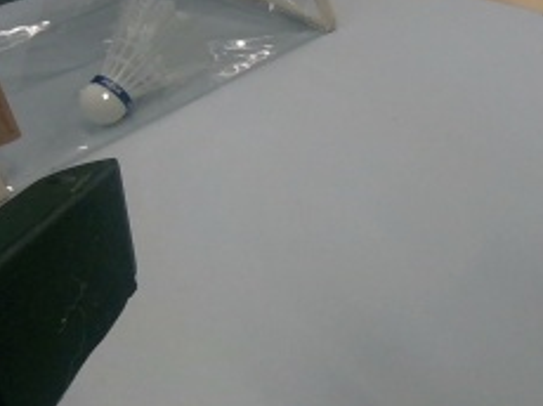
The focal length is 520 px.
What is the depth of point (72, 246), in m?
0.072
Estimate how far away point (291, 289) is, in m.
0.214
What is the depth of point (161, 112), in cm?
31.9
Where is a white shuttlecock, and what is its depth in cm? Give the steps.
Location: (140, 67)
Edge pixels: (115, 121), (173, 3)
Apparent span = sqrt((173 - 115)^2 + (121 - 3)^2) = 131 px
True span: about 7.9 cm
Distance from the camera = focal length * true span / apparent span = 520 * 7.9 / 131 = 31.4 cm
